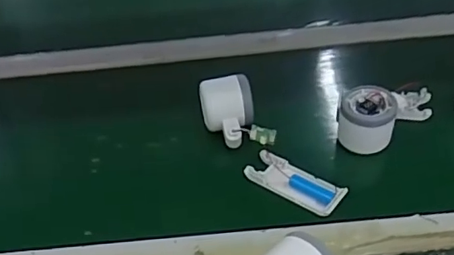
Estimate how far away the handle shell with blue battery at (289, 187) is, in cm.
54.1
